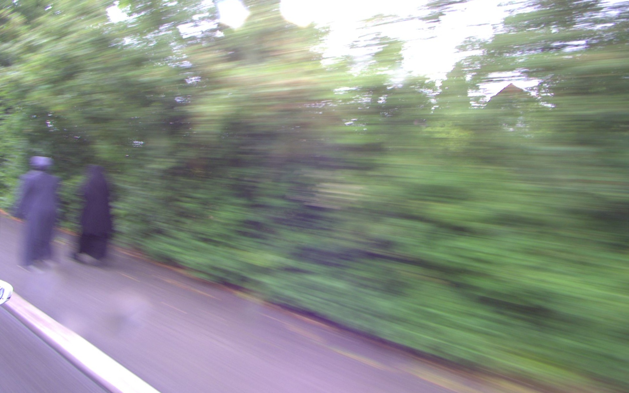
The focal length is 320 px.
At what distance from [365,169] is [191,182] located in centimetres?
288

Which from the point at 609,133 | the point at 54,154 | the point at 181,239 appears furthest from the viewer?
the point at 54,154

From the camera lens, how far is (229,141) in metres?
4.76

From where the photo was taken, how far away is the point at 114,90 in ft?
15.4

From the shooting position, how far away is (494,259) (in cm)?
317

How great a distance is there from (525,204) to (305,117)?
2220 mm

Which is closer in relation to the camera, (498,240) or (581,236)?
(498,240)

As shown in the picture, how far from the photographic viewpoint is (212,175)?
16.9 ft

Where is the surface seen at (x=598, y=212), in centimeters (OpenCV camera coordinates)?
(265, 7, 304)

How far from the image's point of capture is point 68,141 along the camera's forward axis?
299 inches

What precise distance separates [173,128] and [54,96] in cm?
241

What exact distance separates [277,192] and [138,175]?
3.20 meters

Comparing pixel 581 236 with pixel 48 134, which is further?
pixel 48 134

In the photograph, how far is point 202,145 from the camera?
4968mm

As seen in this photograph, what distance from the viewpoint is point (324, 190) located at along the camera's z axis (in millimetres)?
3943

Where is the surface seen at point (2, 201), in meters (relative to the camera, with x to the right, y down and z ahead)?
(-9.13, -0.10, 9.40)

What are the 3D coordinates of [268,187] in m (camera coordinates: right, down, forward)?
(-0.68, -0.24, 4.64)

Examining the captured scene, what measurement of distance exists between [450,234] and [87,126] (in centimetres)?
621

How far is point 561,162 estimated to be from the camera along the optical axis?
3.05 meters

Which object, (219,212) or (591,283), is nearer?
(591,283)

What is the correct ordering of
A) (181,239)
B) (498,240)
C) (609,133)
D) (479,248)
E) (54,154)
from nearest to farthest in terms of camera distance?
1. (498,240)
2. (479,248)
3. (609,133)
4. (181,239)
5. (54,154)

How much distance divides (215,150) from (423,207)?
3.29 m

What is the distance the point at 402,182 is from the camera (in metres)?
3.28
